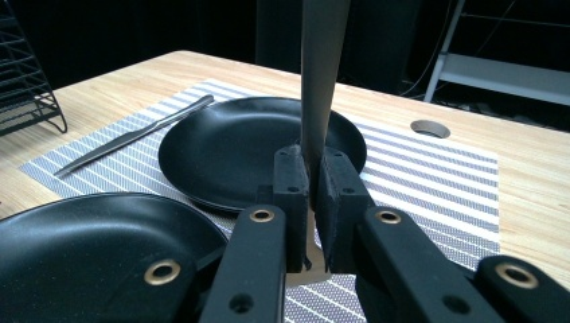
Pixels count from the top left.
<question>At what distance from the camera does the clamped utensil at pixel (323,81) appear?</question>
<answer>~7.6 centimeters</answer>
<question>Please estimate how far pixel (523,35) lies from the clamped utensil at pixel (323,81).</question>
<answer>~192.9 centimeters</answer>
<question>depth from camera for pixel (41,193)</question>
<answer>~27.9 centimeters</answer>
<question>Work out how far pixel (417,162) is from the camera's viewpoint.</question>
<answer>~32.5 centimeters</answer>
